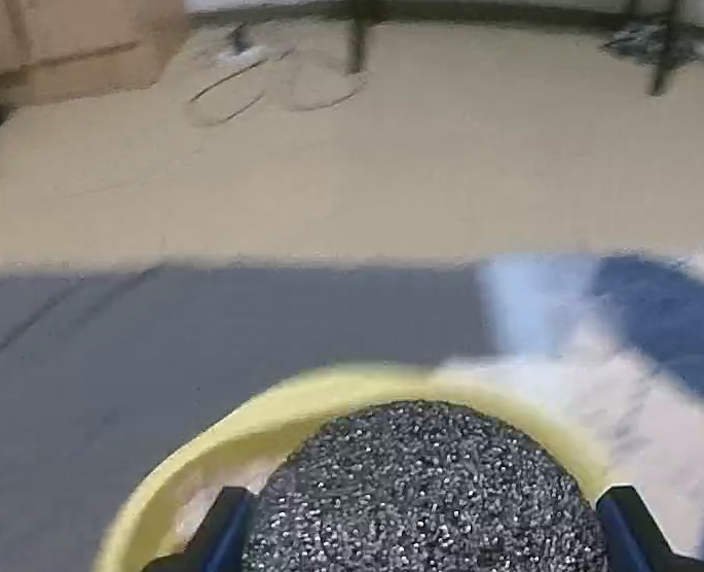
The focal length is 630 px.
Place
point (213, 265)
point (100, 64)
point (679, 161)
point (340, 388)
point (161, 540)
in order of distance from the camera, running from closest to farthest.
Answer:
point (161, 540) → point (340, 388) → point (213, 265) → point (679, 161) → point (100, 64)

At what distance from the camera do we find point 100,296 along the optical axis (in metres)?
0.423

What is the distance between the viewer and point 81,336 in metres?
0.399

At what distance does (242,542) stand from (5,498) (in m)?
0.301

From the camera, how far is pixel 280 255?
1.136m

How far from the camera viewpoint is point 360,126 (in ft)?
4.675

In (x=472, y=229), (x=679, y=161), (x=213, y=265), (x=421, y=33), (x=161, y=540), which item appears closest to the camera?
(x=161, y=540)

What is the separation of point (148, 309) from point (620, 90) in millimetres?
1532

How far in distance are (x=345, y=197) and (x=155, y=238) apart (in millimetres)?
383

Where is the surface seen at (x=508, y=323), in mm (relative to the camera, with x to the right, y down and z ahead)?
(95, 22, 376)

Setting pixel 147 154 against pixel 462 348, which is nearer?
pixel 462 348

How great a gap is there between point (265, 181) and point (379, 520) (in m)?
1.231

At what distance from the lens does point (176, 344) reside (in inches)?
15.46

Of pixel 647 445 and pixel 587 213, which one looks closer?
pixel 647 445

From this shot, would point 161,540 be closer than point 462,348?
Yes

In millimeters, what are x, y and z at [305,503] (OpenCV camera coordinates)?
(-8, 37, 104)

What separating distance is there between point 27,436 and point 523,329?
1.037 ft

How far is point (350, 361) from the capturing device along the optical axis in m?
0.375

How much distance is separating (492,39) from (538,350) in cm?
163.1

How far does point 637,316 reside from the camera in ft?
1.226

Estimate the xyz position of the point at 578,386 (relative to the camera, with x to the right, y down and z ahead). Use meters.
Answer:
(0.131, 0.057, 0.345)

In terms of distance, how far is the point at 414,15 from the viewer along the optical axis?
187.2 cm

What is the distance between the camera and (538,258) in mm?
422
